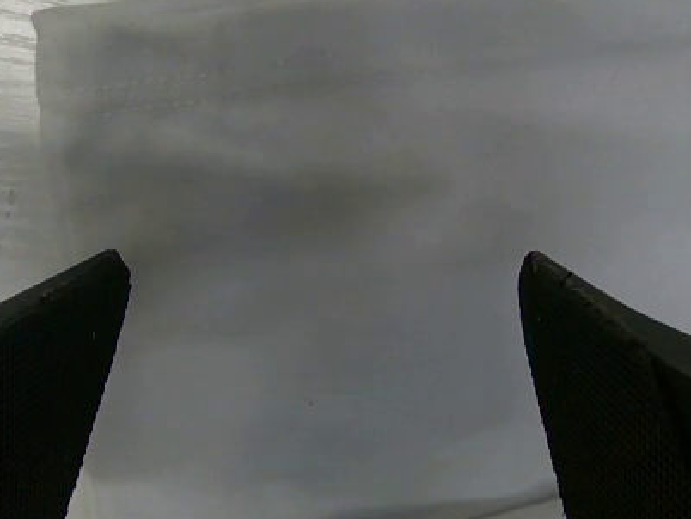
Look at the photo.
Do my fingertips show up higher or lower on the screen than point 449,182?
Lower.

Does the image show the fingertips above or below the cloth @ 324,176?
Below.

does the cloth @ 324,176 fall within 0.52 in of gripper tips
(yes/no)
No.

